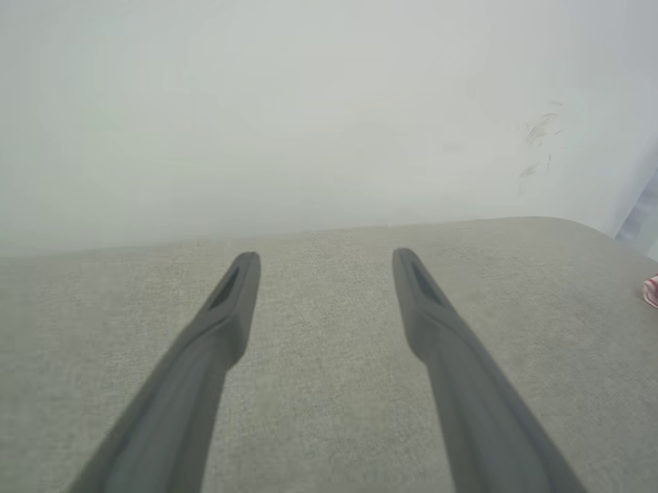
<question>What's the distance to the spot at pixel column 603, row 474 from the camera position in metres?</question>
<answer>0.19 m</answer>
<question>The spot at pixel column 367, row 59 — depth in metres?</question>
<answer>0.49 m</answer>
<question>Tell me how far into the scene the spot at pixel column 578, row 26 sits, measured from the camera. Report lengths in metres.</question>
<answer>0.57 m</answer>
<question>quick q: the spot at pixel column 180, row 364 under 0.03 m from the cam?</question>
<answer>No</answer>
